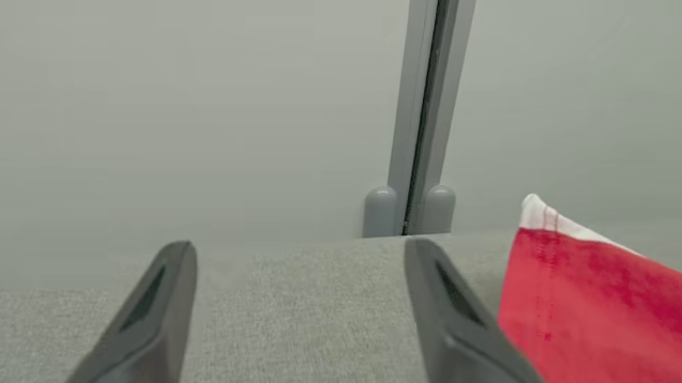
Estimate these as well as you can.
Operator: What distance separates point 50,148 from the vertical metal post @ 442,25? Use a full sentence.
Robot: In the real scene, point 50,148 and the vertical metal post @ 442,25 are separated by 0.442 metres, point to point.
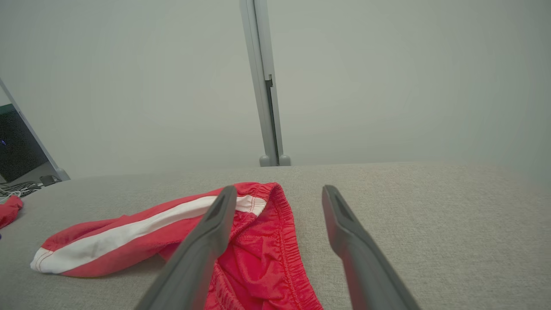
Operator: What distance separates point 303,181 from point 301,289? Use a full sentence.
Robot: In the real scene, point 303,181 and point 301,289 are separated by 0.211 metres, point to point.
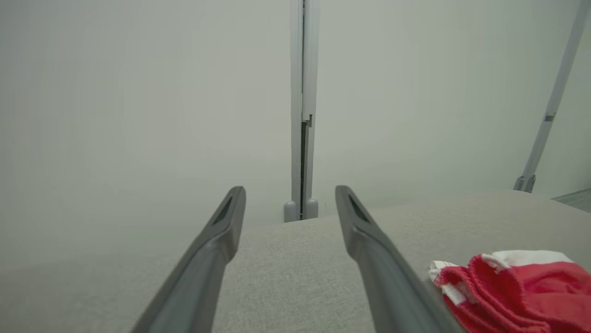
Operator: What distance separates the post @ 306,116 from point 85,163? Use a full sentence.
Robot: In the real scene, the post @ 306,116 and point 85,163 are separated by 0.566 metres, point to point.
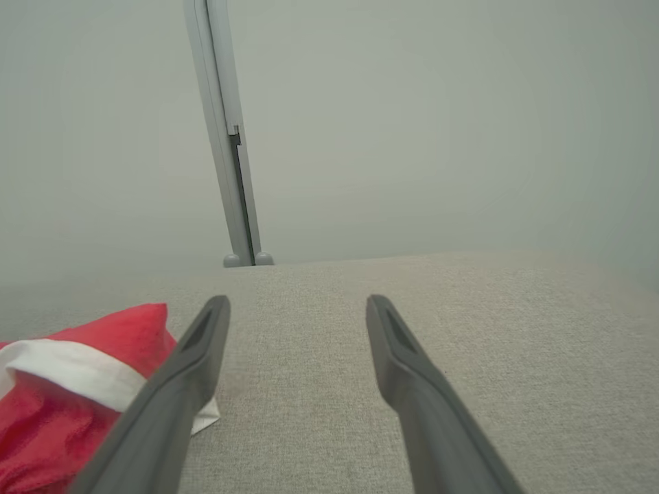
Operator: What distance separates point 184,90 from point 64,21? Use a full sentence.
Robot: In the real scene, point 184,90 and point 64,21 are separated by 0.227 metres, point to point.
